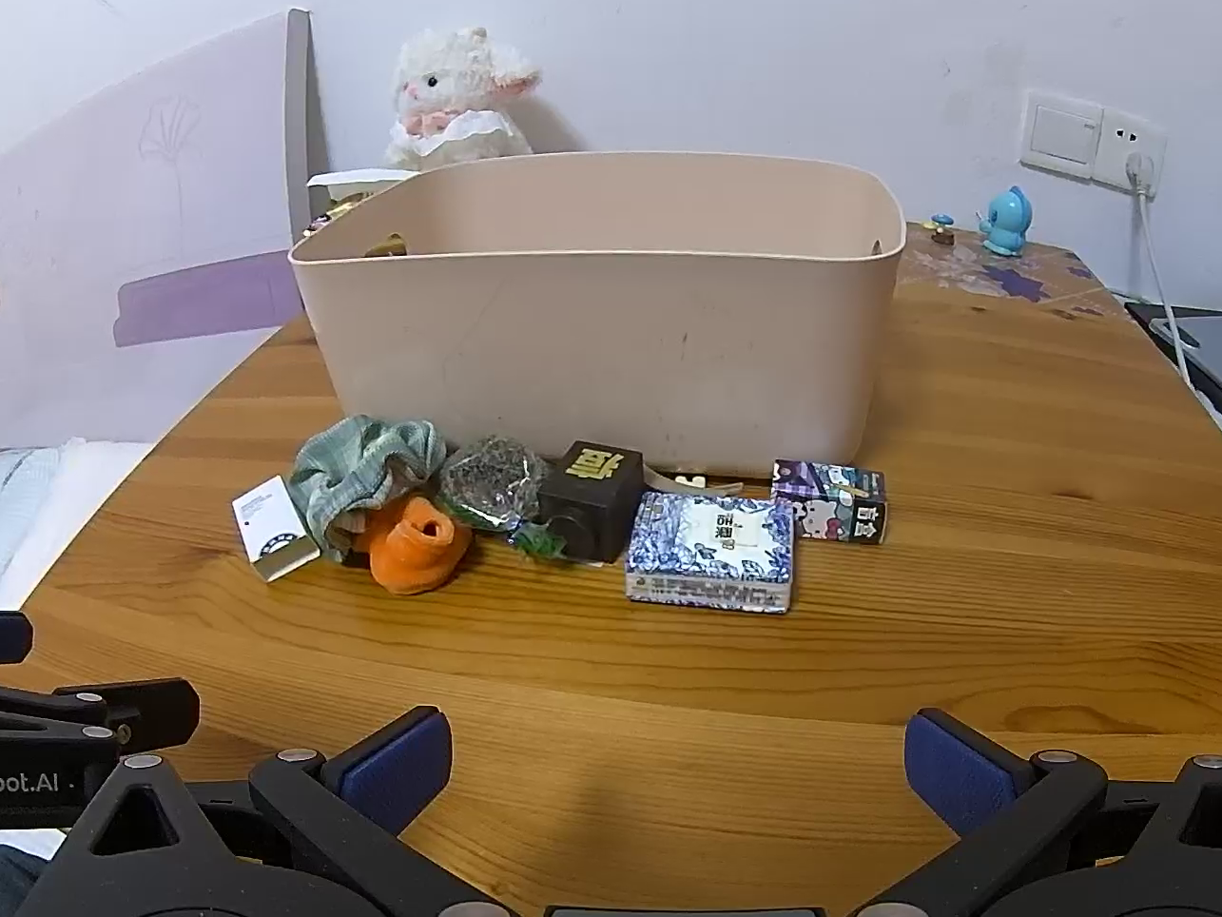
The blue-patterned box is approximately 6cm in width.
